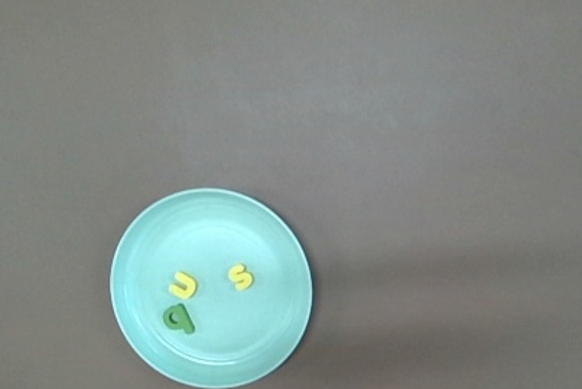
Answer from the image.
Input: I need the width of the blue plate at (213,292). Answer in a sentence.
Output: Measured across, the blue plate at (213,292) comes to 0.198 m.
